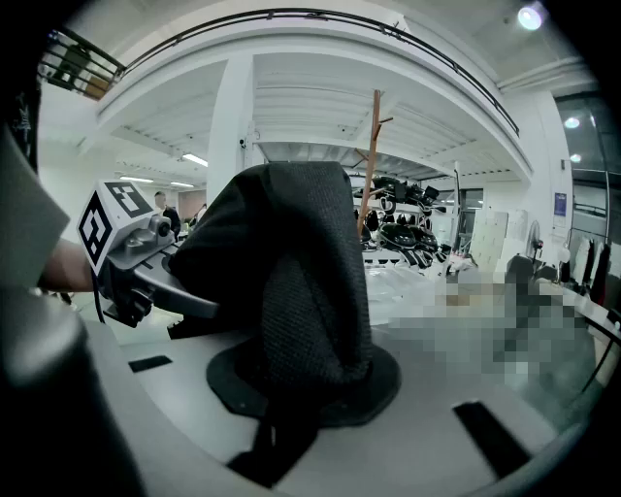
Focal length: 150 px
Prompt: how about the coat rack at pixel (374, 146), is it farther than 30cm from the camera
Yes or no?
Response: Yes

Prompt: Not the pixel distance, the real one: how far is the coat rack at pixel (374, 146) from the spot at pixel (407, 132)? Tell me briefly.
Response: Around 244.7cm, point to point.

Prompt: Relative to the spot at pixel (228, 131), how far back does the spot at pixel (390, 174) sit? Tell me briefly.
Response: 82.1cm more distance.

